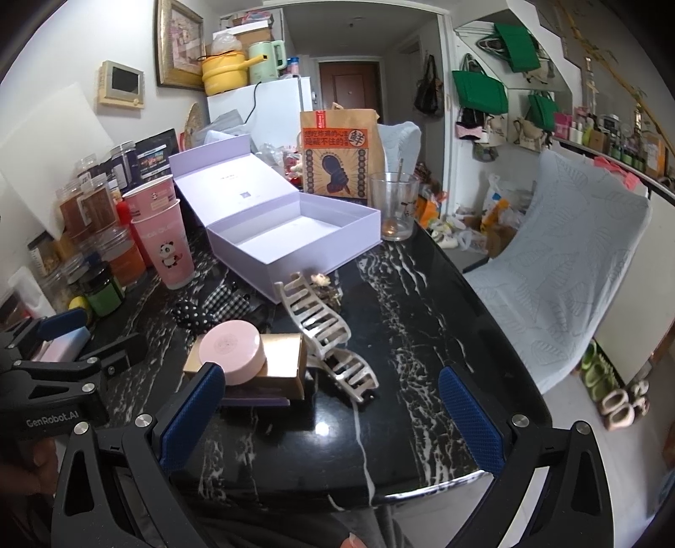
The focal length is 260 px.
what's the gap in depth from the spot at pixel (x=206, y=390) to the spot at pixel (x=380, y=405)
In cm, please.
Estimated 11.4 cm.

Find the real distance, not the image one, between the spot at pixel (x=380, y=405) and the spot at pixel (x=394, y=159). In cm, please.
Approximately 68.5 cm.

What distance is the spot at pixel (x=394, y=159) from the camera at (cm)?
I'd estimate 67.8 cm.

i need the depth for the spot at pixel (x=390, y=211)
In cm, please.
The camera is 40.4 cm from the spot at pixel (x=390, y=211).

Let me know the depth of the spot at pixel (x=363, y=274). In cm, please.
Close to 36.6 cm.

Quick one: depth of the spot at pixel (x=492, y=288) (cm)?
The spot at pixel (x=492, y=288) sits about 70.6 cm away.

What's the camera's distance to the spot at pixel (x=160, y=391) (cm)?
The camera is 22.0 cm from the spot at pixel (x=160, y=391).

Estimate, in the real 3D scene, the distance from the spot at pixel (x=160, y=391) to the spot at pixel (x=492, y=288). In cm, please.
Approximately 84.9 cm.

